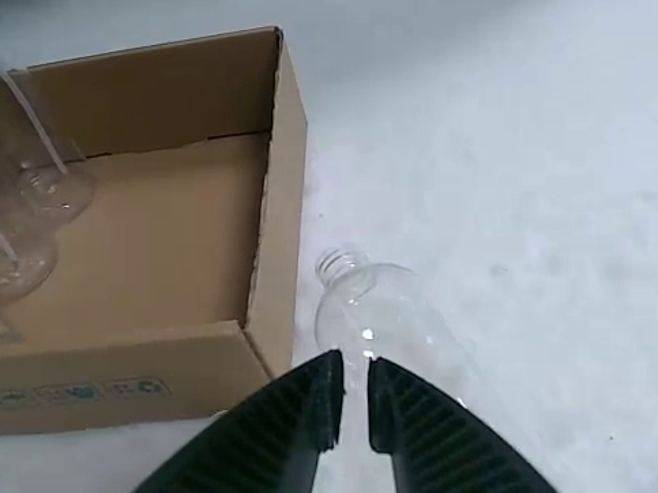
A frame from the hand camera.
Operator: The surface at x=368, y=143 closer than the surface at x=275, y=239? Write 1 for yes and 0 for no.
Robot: 0
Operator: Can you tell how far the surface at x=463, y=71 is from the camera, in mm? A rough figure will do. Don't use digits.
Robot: Three hundred nineteen millimetres
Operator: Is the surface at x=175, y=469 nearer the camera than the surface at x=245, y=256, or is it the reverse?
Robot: The surface at x=175, y=469
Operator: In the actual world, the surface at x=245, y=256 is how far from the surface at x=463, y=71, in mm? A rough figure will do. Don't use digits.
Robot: One hundred fifty-two millimetres
